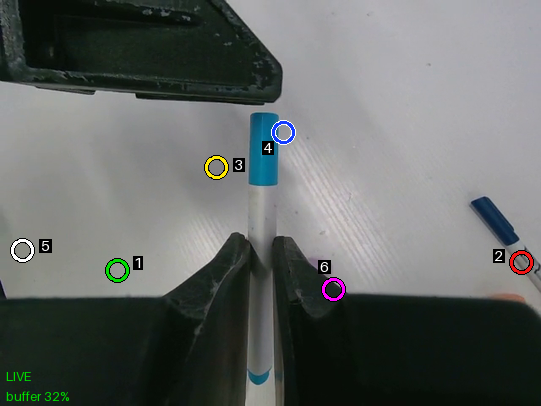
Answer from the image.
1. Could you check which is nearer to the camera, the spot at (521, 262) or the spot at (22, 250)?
The spot at (521, 262)
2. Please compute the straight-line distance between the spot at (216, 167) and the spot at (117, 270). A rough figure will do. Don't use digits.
One hundred thirty-eight millimetres
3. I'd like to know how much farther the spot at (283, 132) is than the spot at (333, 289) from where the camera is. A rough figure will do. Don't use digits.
Two hundred twenty-two millimetres
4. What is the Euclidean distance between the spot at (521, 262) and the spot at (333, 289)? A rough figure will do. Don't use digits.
Two hundred thirty-nine millimetres
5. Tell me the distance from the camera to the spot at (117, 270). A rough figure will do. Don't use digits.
Three hundred seventeen millimetres
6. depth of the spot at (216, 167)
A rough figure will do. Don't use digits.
Three hundred fourteen millimetres
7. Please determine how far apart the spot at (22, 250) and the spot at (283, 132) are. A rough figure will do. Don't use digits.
Two hundred ninety-seven millimetres
